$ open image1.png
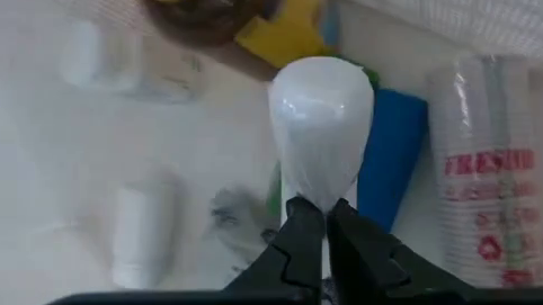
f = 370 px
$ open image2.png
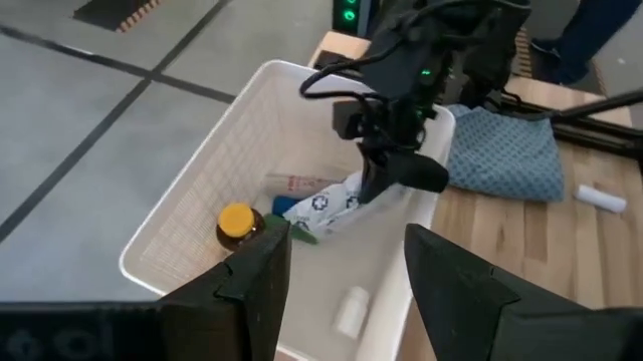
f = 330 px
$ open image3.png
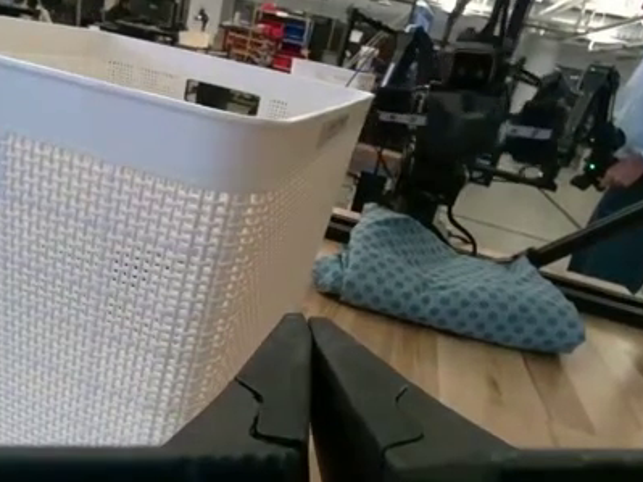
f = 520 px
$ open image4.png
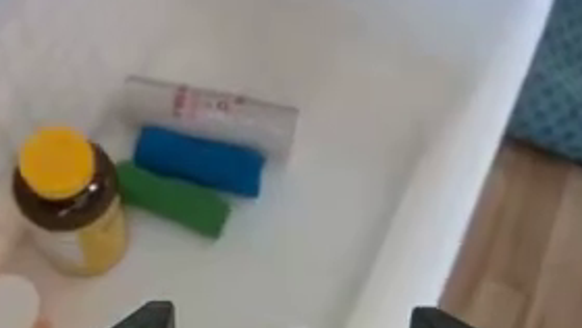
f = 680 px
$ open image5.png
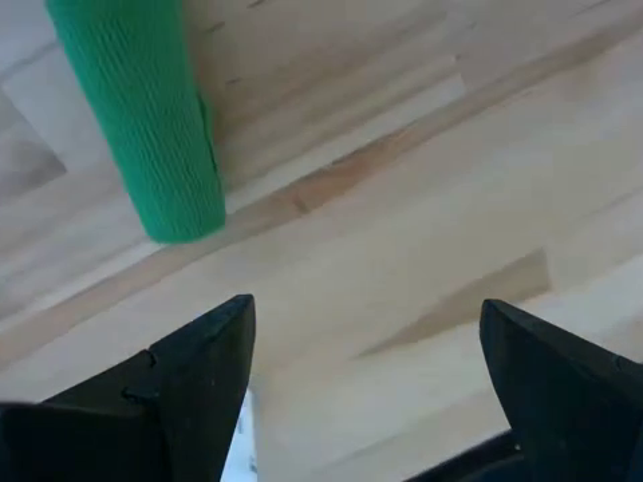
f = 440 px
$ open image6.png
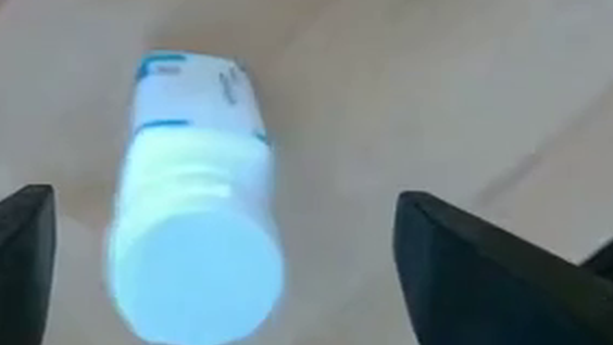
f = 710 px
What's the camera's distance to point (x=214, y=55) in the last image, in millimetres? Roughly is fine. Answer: About 220 millimeters.
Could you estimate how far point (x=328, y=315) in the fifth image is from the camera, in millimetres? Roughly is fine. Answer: About 218 millimeters.
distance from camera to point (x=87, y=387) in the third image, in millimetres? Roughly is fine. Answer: About 208 millimeters.
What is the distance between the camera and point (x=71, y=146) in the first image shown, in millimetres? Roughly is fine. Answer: About 355 millimeters.
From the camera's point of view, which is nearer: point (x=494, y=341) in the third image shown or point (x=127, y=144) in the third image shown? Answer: Point (x=127, y=144) in the third image shown.
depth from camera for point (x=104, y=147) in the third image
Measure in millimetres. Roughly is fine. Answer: About 167 millimeters.
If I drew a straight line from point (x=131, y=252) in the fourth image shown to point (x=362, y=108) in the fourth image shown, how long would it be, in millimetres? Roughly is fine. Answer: About 240 millimeters.
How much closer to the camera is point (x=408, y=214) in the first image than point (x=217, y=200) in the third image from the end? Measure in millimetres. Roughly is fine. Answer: 350 millimeters.
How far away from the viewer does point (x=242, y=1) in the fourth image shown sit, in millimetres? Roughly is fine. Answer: About 598 millimeters.
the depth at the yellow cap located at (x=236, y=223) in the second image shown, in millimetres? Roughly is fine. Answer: About 455 millimeters.
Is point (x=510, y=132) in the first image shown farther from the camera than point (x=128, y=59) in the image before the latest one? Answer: Yes.
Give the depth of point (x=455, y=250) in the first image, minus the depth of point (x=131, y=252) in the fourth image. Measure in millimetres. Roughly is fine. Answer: -378 millimeters.
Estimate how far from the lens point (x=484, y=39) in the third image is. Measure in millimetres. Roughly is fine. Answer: About 560 millimeters.
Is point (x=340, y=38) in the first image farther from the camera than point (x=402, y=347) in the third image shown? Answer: No.
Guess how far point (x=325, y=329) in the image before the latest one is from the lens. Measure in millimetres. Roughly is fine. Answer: About 222 millimeters.
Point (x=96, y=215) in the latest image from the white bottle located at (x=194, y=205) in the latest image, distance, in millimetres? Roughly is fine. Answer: About 101 millimeters.
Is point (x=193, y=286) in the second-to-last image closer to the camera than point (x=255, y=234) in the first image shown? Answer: Yes.
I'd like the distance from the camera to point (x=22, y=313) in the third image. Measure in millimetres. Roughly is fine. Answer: About 204 millimeters.
